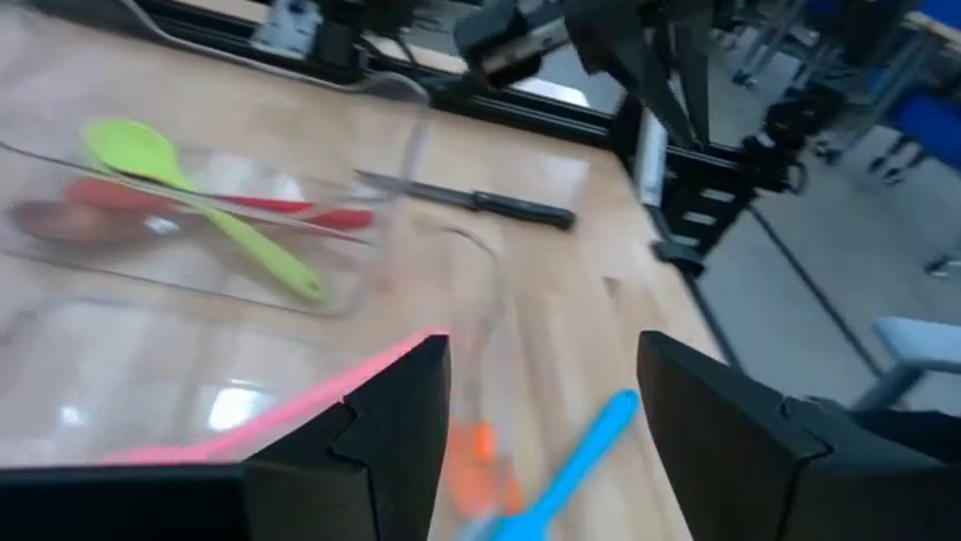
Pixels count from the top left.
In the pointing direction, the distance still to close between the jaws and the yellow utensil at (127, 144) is 27.0 cm.
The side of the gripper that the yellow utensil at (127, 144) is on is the left.
